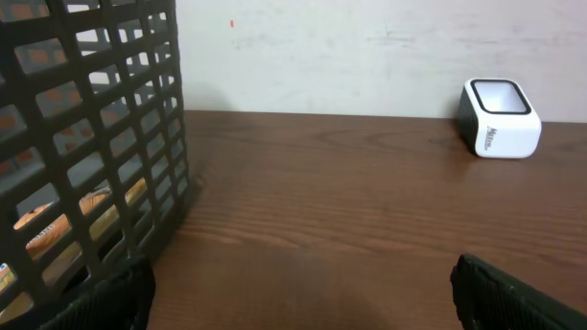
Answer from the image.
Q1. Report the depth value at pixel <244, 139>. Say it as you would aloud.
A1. Five hundred twenty-four millimetres.

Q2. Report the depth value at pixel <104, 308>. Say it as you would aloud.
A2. Seventy-seven millimetres.

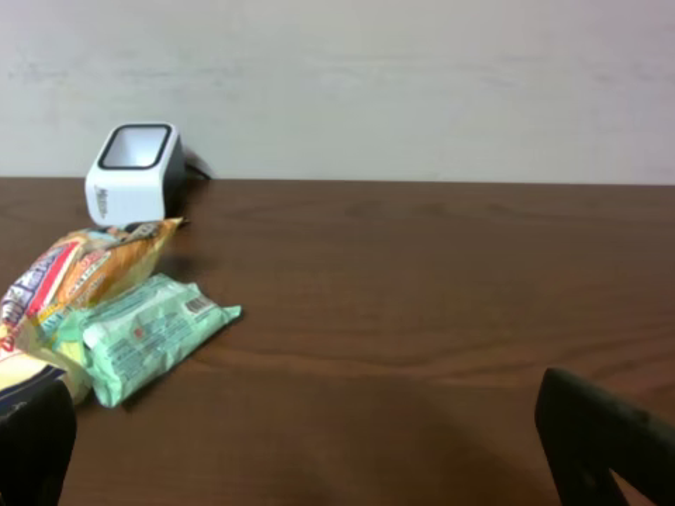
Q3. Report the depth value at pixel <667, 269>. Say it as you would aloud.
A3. Four hundred forty-one millimetres.

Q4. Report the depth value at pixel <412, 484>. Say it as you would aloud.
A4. Two hundred fifty-three millimetres.

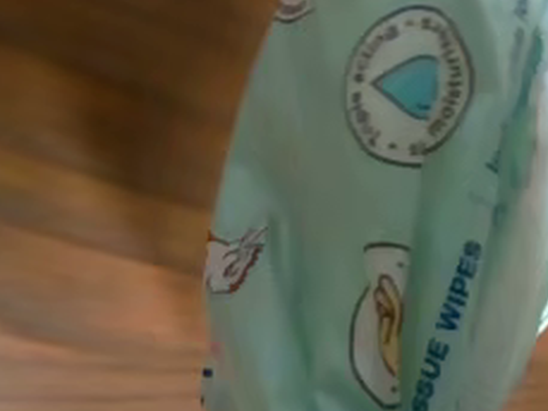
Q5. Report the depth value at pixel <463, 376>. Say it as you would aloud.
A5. Seventy-six millimetres.

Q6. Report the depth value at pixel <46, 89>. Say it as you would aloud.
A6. One hundred forty-nine millimetres.

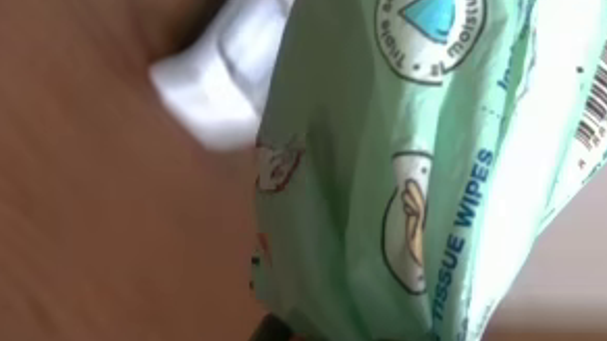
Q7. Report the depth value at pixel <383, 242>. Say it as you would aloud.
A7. Seventy-seven millimetres.

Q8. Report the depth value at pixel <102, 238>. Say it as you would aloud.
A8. Five hundred thirty-six millimetres.

